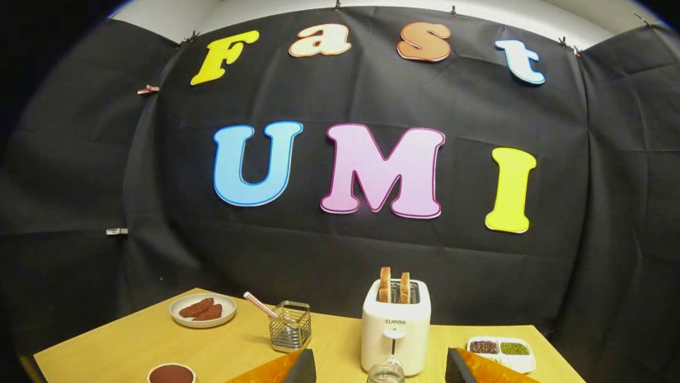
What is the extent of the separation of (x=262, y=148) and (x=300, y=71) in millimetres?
359

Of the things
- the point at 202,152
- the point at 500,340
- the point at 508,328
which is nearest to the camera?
the point at 500,340

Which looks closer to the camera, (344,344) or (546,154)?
(344,344)

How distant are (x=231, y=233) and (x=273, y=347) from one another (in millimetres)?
484

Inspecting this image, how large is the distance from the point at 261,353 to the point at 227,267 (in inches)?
18.30

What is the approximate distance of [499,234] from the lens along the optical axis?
0.69 m

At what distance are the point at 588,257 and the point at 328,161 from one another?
0.94m

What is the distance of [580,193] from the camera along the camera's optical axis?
2.169 feet

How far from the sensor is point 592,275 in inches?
21.98

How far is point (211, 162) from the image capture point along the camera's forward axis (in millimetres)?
901

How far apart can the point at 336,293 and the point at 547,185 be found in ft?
2.59

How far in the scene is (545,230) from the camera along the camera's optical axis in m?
0.67

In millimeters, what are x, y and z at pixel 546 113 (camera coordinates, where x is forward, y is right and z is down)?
(727, 703, -375)

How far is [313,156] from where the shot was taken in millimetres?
820

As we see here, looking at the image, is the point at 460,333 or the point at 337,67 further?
the point at 337,67

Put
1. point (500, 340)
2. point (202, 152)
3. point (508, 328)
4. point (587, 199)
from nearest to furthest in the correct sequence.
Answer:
point (500, 340)
point (508, 328)
point (587, 199)
point (202, 152)

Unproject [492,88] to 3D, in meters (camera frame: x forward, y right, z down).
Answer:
(0.777, 0.496, -0.446)

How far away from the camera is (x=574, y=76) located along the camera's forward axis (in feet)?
2.36

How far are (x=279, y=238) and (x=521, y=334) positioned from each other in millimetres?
768

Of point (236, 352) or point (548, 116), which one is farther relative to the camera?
point (548, 116)

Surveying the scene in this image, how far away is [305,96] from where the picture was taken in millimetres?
871

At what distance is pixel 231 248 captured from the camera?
2.786 ft

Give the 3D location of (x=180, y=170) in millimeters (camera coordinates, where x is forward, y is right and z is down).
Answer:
(938, -629, -129)
